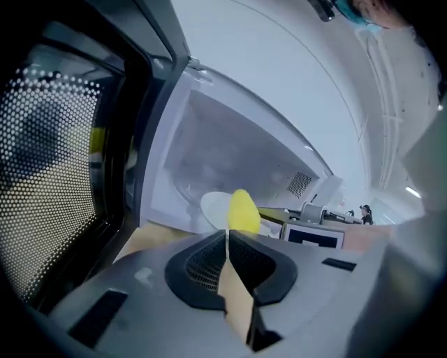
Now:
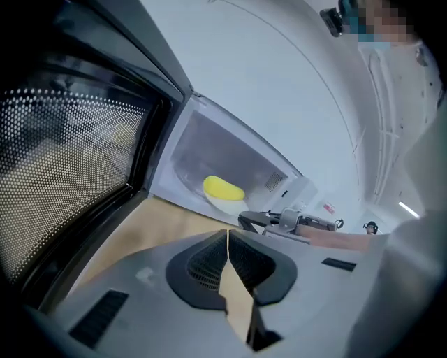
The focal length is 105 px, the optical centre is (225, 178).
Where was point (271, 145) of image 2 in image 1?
[304, 138]
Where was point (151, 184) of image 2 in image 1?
[141, 207]
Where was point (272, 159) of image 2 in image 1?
[304, 157]
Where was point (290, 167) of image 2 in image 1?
[322, 165]
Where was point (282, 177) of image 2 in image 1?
[311, 178]
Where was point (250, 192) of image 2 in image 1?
[268, 199]
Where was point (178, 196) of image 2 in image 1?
[180, 218]
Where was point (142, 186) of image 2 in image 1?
[123, 217]
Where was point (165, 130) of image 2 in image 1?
[144, 122]
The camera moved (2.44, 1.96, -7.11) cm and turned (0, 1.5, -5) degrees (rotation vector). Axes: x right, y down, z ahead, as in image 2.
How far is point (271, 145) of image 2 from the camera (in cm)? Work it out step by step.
Match in image 1: (304, 138)
Lens distortion: too large to triangulate
Depth ~ 20.7 cm
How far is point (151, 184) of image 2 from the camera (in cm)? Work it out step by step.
Match in image 1: (141, 207)
Lens distortion: too large to triangulate
Depth ~ 19.7 cm
